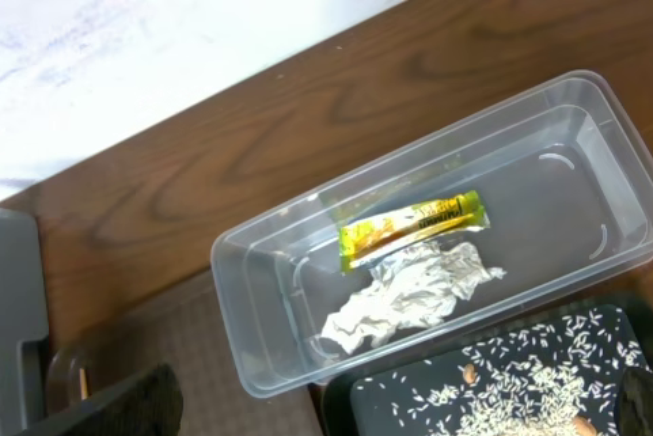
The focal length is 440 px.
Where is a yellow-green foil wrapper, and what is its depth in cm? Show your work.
Position in the image: (383, 232)
Endpoints: (340, 250), (481, 205)
Size in pixels = √((481 - 340)² + (250 - 205)²) = 148 px
True size ≈ 13.1 cm
Depth = focal length · true size / size in pixels = 440 · 13.1 / 148 = 38.9 cm
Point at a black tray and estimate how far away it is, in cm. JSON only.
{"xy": [406, 366], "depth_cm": 39.5}
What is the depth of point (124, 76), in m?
0.45
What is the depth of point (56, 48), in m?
0.40
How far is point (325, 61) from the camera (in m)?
0.48
